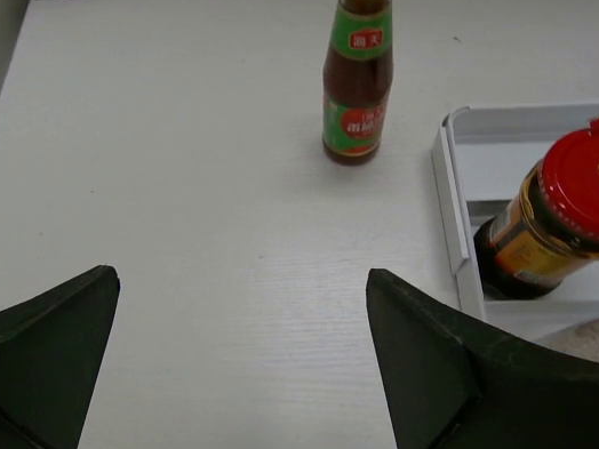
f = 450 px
the jar @ x=567, y=217 depth estimate (inches) = 8.9
fingertip distance (the white ridged tray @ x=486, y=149) (inches) = 13.2
end effector to the sauce bottle @ x=359, y=63 axial (inches) = 7.9
gripper lateral delta to the jar @ x=567, y=217 (inches) = 6.5 right
the sauce bottle @ x=359, y=63 side relative to gripper (left/right) = right
